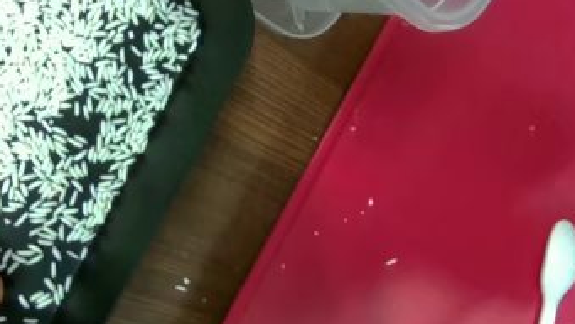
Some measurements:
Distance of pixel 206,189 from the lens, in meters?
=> Pixel 206,189 sits about 0.256 m away.
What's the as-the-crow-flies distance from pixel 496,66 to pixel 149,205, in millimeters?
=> They're about 207 mm apart.
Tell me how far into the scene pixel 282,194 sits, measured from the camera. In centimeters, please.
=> Pixel 282,194 sits about 27.4 cm away.
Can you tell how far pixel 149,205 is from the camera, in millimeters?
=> 230 mm, roughly.
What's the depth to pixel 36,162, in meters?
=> It's about 0.219 m away.
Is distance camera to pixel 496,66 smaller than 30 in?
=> yes
